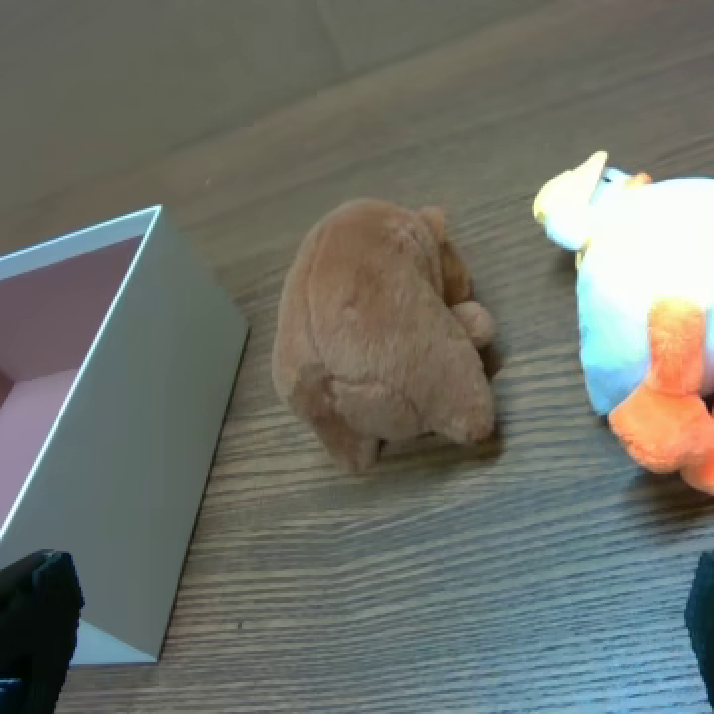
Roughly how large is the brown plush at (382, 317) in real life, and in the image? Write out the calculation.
Real size: about 9.6 cm
Edge pixels: (382, 203), (382, 441)
Apparent size = 441 - 203 = 238 px
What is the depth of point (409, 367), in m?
0.234
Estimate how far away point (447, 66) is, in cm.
52.2
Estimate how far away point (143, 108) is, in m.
0.603
